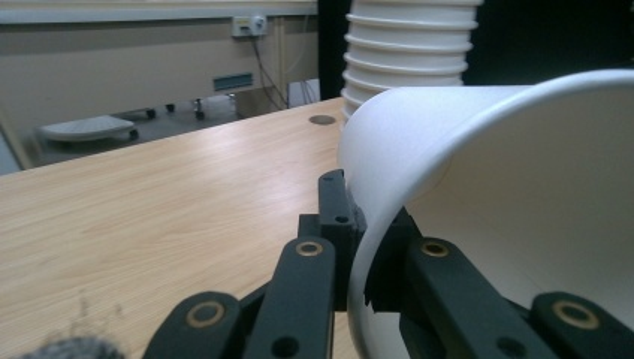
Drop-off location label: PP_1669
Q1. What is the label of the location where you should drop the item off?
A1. The drop-off location label is PP_1669.

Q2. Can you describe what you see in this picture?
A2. My black gripper is holding the rim of a white cup above a light wood table, with a stack of white cups behind it.

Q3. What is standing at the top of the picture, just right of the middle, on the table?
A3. A stack of white cups

Q4. Can you estimate how far the cup @ (x=522, y=186) is from the spot at (x=72, y=250)?
A4. 35.8 centimetres

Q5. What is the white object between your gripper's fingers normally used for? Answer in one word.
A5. Drinking

